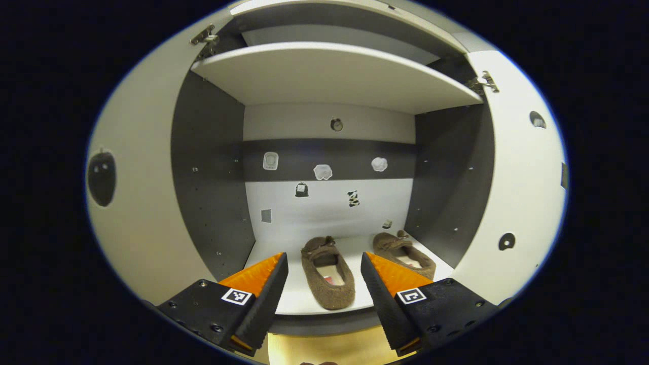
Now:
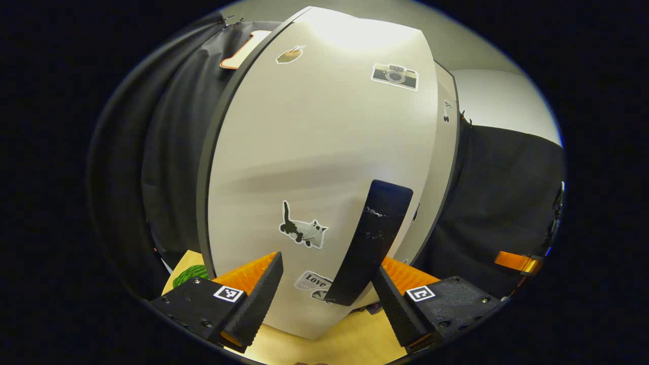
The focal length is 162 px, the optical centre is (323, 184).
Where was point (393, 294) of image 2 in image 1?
on the gripper
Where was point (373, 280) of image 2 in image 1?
on the gripper
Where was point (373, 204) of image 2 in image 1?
moved
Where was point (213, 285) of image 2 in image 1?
on the gripper
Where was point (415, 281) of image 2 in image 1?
on the gripper
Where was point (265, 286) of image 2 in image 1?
on the gripper
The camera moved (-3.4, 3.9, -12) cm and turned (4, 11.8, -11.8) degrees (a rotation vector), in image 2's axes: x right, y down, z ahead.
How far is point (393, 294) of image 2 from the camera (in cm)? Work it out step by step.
Match in image 1: it moves with the camera, so can't triangulate
Depth by eye ≈ 6.4 cm
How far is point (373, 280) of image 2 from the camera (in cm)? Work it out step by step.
Match in image 1: it moves with the camera, so can't triangulate
Depth by eye ≈ 10.5 cm
